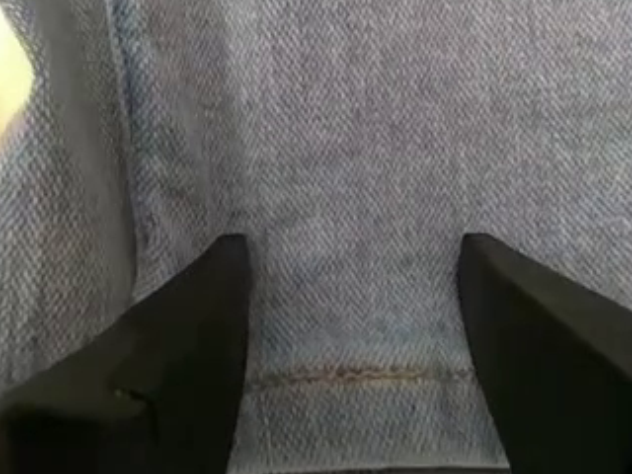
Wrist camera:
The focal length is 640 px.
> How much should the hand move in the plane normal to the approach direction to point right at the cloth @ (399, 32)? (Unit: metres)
0.01 metres right, 0.04 metres up
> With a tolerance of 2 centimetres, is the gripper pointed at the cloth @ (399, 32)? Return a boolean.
false
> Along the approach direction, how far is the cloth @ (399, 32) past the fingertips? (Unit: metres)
0.02 metres
